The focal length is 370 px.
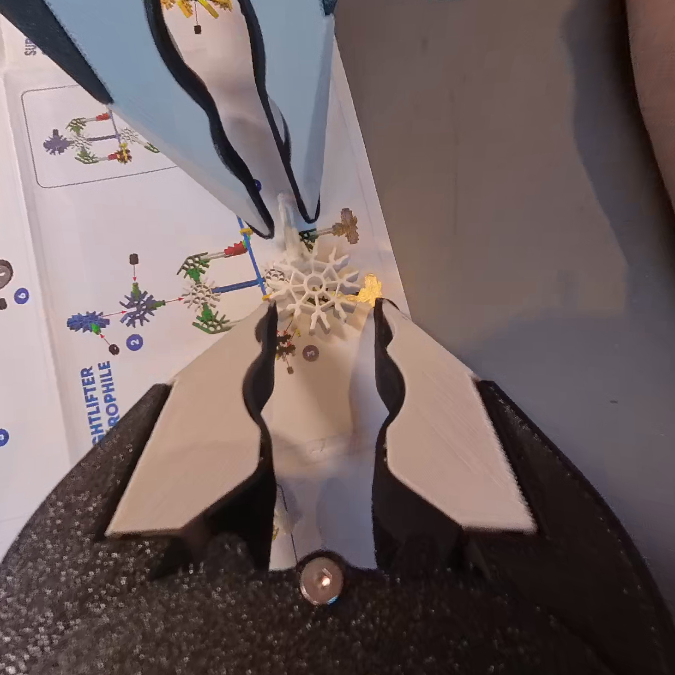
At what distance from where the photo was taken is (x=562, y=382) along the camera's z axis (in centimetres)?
15.7

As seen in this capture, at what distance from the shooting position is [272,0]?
9.7 centimetres

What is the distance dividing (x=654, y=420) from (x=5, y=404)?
0.866 ft

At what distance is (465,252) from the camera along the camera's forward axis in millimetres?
164

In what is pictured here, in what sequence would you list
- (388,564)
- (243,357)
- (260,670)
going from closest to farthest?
(260,670), (243,357), (388,564)

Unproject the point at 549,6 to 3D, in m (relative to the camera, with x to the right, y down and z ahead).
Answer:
(0.101, -0.159, 0.184)

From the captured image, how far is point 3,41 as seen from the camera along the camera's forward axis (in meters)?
0.17

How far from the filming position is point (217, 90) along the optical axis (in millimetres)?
169

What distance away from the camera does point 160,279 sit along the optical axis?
156mm

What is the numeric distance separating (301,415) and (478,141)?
0.14m

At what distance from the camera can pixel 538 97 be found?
0.579 feet

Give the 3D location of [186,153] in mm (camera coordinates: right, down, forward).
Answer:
(-48, -58, 117)

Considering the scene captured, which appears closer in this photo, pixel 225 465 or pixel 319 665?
pixel 319 665

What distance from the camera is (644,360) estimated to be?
160 millimetres

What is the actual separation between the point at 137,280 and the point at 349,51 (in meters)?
0.14

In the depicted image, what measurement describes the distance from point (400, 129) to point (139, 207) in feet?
0.40

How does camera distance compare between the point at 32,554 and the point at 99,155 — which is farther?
the point at 99,155

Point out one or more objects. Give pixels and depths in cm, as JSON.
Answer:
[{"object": "rod", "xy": [286, 213], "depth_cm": 15.9}, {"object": "white snowflake-shaped connector", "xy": [314, 286], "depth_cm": 15.9}]
